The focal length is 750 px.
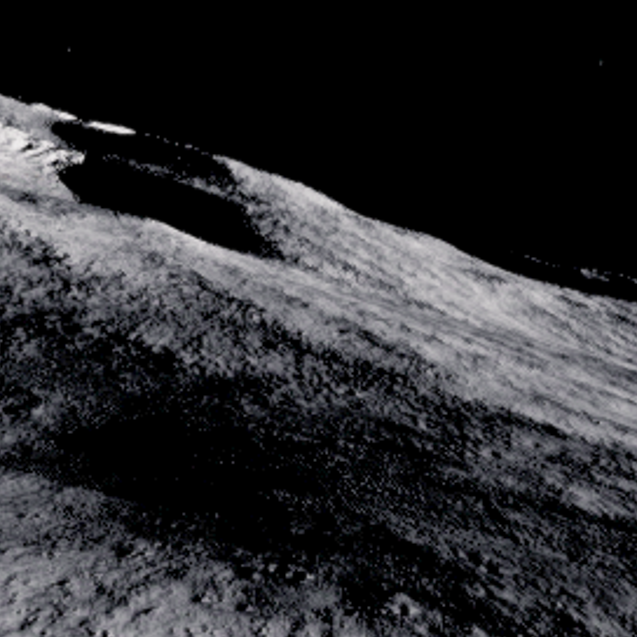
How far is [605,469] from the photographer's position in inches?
2042

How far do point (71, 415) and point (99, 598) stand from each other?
3111cm

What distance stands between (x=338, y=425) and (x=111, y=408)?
15.2 meters

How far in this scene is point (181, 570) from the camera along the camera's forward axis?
2628 cm

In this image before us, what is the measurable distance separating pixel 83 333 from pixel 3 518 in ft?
145

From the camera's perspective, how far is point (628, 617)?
24.0 metres

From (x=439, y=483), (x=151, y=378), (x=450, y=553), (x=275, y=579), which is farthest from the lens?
(x=151, y=378)

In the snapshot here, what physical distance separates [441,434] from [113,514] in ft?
95.5

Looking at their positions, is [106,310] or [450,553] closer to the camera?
[450,553]

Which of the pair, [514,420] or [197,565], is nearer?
[197,565]

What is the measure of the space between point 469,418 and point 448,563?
38.0m

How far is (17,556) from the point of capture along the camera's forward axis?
26772mm

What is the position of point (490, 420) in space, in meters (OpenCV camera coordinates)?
(15.62, 9.31, 66.25)

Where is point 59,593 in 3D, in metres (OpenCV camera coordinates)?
(-7.45, 8.28, 23.06)

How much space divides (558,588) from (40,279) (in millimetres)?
74211

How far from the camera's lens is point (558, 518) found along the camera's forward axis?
37092 mm

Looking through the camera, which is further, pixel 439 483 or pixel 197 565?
pixel 439 483

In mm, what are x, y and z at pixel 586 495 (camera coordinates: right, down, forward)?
(16421, 10801, 42987)

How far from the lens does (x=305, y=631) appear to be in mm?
21026

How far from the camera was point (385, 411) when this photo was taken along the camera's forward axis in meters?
63.2

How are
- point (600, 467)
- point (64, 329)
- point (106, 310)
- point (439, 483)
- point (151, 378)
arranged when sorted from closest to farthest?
point (439, 483)
point (600, 467)
point (151, 378)
point (64, 329)
point (106, 310)

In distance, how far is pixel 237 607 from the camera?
2275cm

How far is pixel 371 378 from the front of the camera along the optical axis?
77471mm
